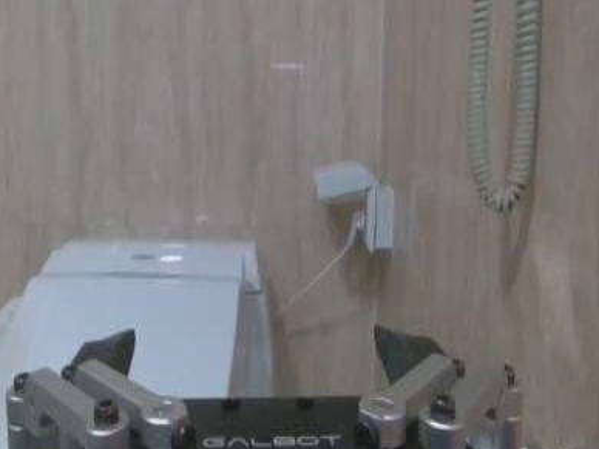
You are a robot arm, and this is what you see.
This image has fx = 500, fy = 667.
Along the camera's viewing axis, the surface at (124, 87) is 1.099m out.
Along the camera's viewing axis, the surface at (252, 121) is 1.101m out.
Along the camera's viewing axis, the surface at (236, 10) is 1.087m out.
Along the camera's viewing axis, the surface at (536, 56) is 0.473m out.
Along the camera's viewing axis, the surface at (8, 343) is 0.729m out.
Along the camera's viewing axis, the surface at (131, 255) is 0.945m out.
